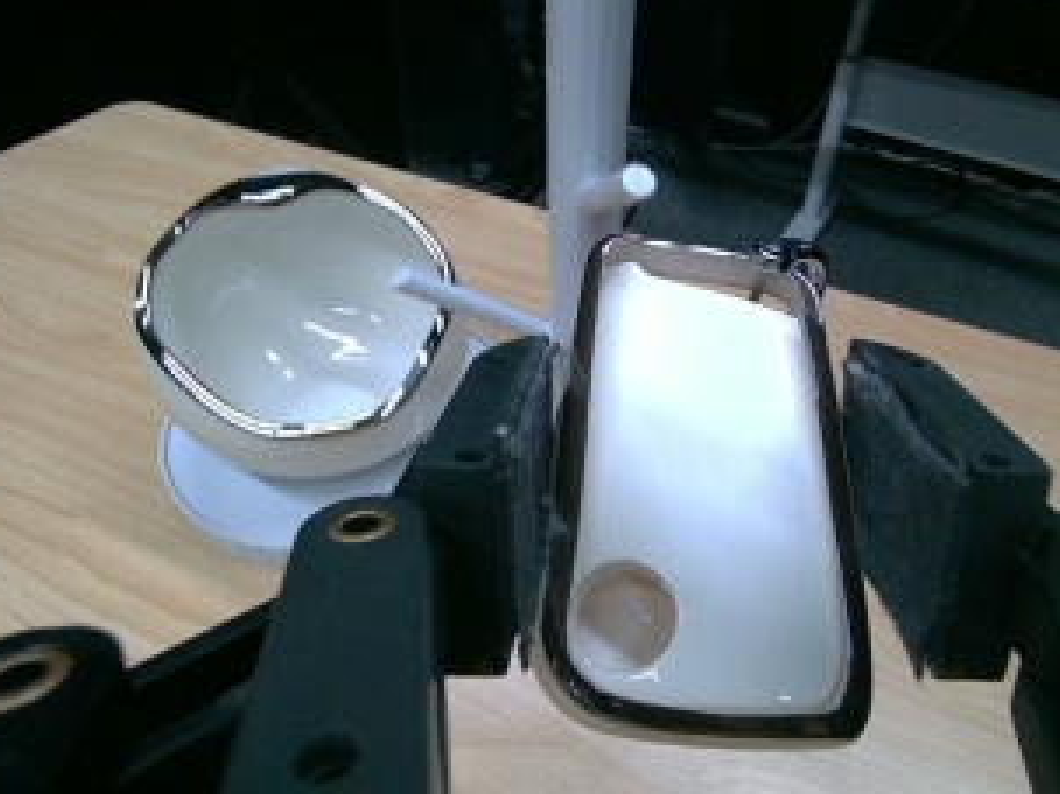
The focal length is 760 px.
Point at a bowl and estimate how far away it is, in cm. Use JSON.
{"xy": [306, 362], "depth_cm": 37.1}
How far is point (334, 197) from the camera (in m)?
0.330
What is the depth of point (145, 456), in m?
0.369
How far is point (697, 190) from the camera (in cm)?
184.1
